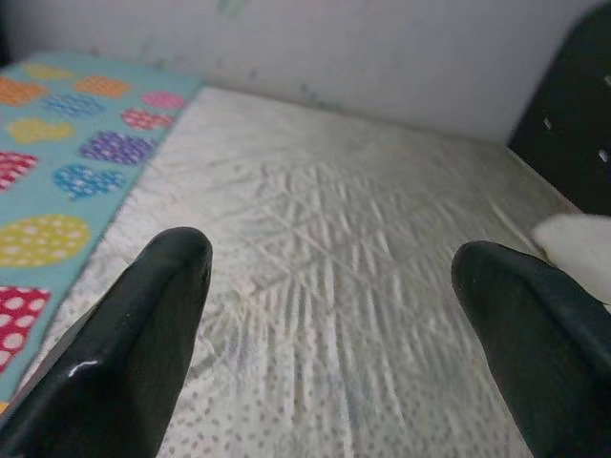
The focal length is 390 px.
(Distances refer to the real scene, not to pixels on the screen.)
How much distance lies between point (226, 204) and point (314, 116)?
0.655m

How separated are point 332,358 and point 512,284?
1.566ft

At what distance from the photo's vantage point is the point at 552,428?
2.63 inches

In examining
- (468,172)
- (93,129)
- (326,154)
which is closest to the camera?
(93,129)

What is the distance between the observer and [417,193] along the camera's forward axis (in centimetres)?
101.2

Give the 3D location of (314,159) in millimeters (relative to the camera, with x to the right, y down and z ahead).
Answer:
(10, -180, 1028)

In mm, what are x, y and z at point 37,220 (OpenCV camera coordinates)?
(-431, -11, 610)

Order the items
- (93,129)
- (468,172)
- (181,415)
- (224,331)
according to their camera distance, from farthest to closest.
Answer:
(468,172) → (93,129) → (224,331) → (181,415)

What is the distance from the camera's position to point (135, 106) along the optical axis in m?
1.023

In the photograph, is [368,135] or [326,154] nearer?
[326,154]

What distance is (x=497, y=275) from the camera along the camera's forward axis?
0.083 metres

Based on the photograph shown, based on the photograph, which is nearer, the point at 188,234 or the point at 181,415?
the point at 188,234

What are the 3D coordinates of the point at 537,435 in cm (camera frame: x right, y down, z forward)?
(4.1, 3.8, 7.1)

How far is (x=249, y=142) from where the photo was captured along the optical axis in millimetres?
1022

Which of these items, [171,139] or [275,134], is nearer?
[171,139]

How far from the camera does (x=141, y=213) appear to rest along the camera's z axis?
2.263 ft

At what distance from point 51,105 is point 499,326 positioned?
1106mm

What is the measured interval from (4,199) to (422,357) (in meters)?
0.705

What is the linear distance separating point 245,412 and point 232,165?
59.2 centimetres

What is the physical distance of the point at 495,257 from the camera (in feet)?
0.285

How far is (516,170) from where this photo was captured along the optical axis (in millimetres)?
1329

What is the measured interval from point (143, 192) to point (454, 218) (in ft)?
2.315

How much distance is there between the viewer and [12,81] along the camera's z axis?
0.958 metres
